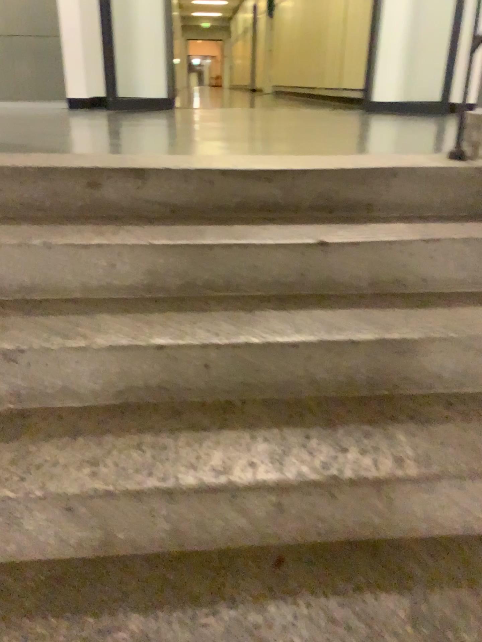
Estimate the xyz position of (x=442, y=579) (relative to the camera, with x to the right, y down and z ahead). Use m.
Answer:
(0.39, 0.51, 1.02)

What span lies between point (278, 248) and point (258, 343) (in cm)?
34

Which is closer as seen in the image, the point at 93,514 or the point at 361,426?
the point at 93,514

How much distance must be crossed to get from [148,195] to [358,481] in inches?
42.3

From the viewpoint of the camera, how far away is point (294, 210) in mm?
1689

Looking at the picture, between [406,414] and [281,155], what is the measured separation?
110 cm

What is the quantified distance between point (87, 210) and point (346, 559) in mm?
1222

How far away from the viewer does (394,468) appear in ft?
3.55

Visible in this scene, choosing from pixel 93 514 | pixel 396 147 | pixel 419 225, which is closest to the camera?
pixel 93 514

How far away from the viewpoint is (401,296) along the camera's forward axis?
1520mm

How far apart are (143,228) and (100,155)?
1.53 feet

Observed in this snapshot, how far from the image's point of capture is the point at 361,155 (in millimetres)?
1983

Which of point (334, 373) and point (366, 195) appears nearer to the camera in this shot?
point (334, 373)

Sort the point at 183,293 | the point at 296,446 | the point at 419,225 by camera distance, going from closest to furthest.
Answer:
the point at 296,446
the point at 183,293
the point at 419,225

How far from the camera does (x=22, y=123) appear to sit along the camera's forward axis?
2686 mm

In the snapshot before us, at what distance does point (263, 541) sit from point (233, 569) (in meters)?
0.08

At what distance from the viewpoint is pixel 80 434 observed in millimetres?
1163

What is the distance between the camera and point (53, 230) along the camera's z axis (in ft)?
4.85

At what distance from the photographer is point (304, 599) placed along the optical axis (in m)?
0.98

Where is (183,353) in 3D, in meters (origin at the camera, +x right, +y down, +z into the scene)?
(-0.13, 0.09, 1.24)

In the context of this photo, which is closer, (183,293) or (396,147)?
(183,293)

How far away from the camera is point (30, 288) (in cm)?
146

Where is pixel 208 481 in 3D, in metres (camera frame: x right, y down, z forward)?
(-0.06, 0.33, 1.03)
